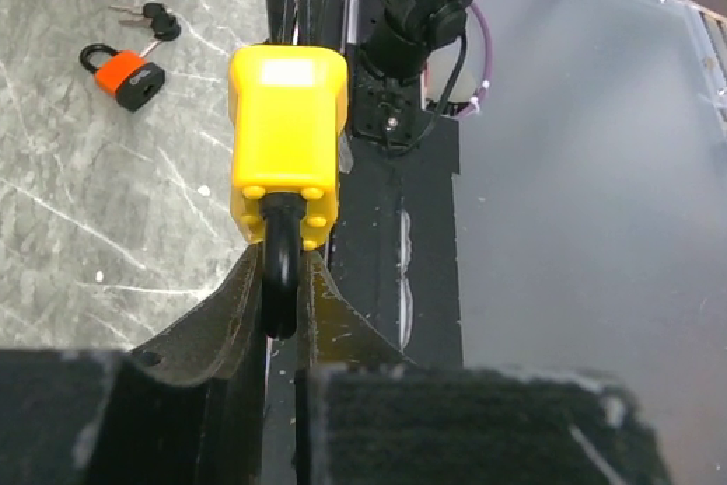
width (the padlock at pixel column 133, row 80)	1.7 in
